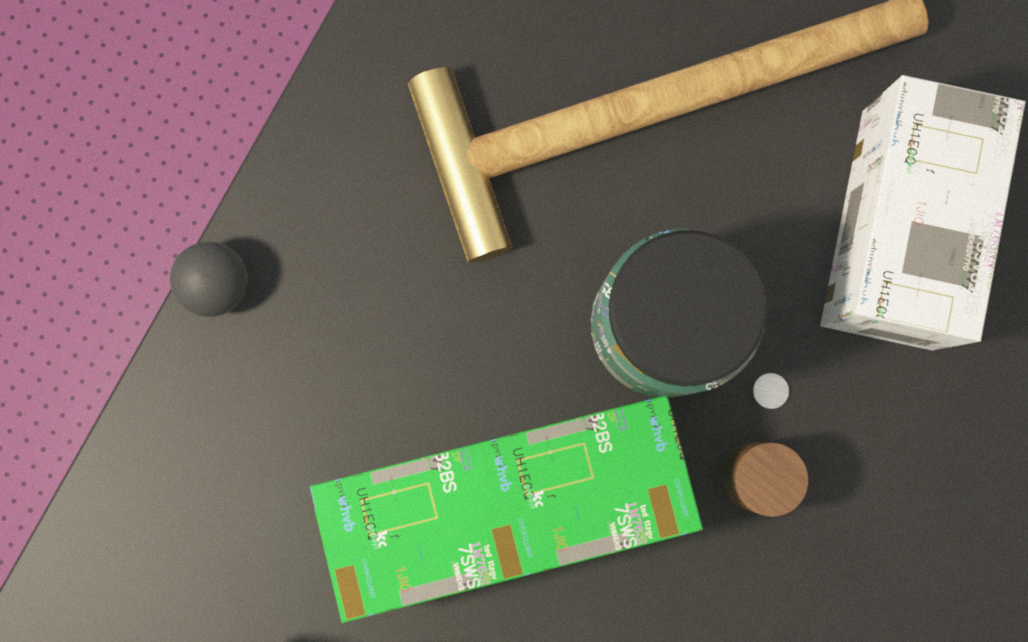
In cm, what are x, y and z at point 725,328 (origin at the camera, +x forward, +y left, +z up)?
(61.4, -10.5, -0.4)

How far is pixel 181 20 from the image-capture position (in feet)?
5.49

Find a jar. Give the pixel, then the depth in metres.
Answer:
[679,314], 0.615 metres

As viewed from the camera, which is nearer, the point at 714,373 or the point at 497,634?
the point at 714,373

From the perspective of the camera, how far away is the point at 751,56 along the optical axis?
710 mm

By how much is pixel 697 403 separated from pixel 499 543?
153 mm

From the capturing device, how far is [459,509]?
0.64m

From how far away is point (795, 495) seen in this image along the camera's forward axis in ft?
2.20

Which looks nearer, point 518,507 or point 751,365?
point 518,507

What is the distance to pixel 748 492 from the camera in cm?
66.9

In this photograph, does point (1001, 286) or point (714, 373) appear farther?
point (1001, 286)

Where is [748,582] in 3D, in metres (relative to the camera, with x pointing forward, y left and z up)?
(0.708, -0.134, -0.149)

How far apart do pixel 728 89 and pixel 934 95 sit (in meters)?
0.12

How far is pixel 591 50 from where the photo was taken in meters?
0.73

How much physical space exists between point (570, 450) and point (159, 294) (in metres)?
1.12

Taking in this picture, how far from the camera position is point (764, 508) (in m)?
0.67

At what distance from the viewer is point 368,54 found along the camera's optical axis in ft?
2.41

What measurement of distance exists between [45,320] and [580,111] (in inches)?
45.12

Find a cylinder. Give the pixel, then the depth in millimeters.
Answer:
(764, 478), 670 millimeters
